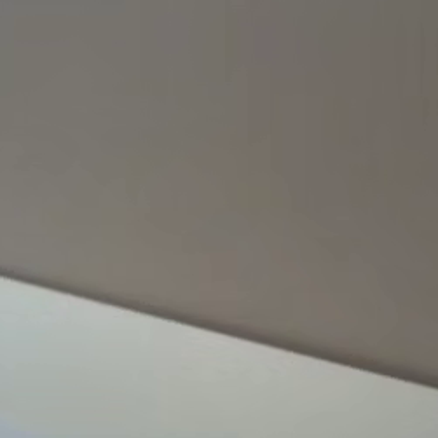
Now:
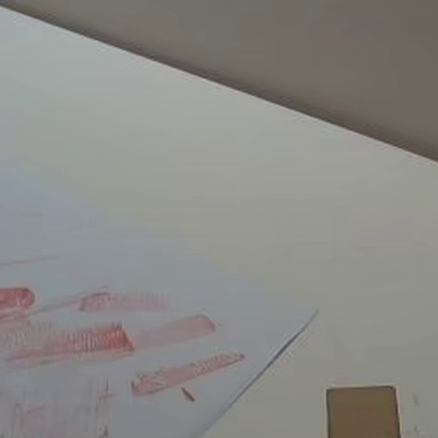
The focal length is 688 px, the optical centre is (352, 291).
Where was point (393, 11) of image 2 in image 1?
[321, 260]
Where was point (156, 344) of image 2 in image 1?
out of view
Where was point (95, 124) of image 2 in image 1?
[87, 377]
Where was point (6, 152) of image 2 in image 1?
[17, 414]
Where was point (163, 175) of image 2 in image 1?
[152, 417]
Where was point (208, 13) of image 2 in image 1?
[171, 268]
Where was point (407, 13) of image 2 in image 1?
[333, 261]
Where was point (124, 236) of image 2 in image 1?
out of view
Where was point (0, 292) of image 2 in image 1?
out of view
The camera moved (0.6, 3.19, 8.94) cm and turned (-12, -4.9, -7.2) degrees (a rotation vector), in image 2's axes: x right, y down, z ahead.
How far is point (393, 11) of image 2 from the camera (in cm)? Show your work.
Match in image 1: (321, 260)
Lens distortion: small
Corrected for the turn = (321, 260) rotated by (12, 4.9, 7.2) degrees = (393, 112)
Shift in y = 112 - 11 = 101 px
Pixels from centre = 112 - 291 = -179 px
Depth = (focal length * move down - pixels from centre * move ahead) / shift = (688 * 3.19 - (-179) * 8.94) / 101 = (2194.72 - (-1600.26)) / 101 = 3794.98 / 101 = 37.6 cm
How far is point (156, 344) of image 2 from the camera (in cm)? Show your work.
Match in image 1: out of view, so can't triangulate
Estimated depth ~ 25.4 cm
